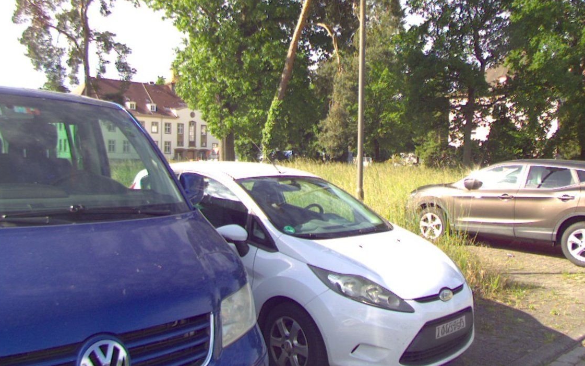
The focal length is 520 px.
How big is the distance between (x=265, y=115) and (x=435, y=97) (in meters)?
12.9

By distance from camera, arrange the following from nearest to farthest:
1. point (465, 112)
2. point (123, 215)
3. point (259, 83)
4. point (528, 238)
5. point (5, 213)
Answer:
point (5, 213), point (123, 215), point (528, 238), point (259, 83), point (465, 112)

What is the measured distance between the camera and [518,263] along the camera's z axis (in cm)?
803

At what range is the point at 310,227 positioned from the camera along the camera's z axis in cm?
430

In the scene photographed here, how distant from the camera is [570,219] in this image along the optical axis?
842 centimetres

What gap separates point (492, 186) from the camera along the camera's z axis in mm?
9137

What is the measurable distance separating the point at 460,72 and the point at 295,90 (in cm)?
1293

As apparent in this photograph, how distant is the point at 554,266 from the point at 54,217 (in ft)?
25.3

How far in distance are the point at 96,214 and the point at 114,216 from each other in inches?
3.7

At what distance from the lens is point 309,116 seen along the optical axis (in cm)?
3641

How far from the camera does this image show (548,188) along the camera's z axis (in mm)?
8462

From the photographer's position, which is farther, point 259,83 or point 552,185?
point 259,83

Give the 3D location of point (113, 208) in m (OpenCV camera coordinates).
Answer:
(-0.81, 0.11, 2.33)

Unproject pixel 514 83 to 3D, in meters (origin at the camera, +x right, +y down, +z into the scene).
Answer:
(16.83, -7.24, 39.56)

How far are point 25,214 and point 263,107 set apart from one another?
33067mm

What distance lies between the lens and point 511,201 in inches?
347

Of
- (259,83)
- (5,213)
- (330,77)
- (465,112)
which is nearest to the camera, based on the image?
(5,213)

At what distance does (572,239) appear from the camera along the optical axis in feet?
26.5

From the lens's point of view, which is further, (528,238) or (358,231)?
(528,238)

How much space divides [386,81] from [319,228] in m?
55.3

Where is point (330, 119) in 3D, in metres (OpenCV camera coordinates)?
(2.23, -3.65, 30.69)

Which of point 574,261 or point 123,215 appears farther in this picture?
point 574,261

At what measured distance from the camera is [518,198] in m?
8.78
